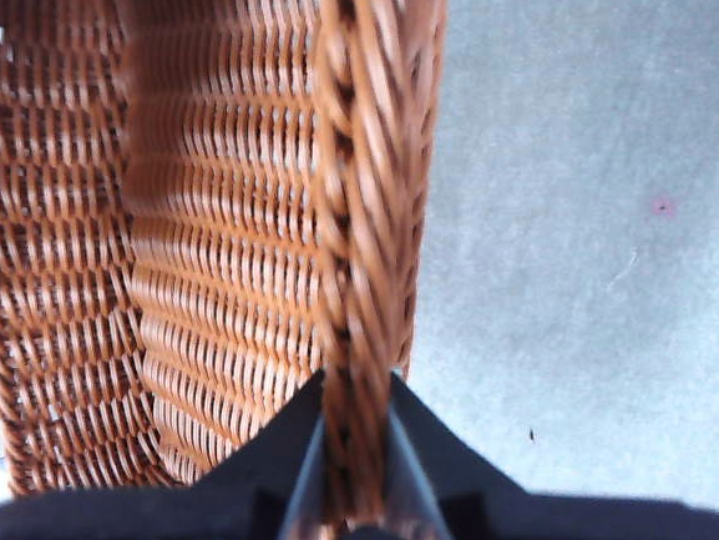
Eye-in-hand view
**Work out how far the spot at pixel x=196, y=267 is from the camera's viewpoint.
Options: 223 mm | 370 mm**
223 mm

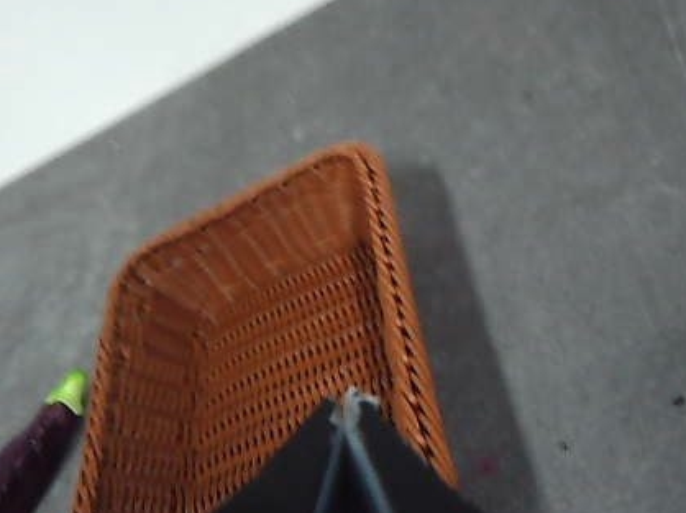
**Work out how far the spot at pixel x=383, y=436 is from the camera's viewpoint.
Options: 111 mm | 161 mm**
111 mm

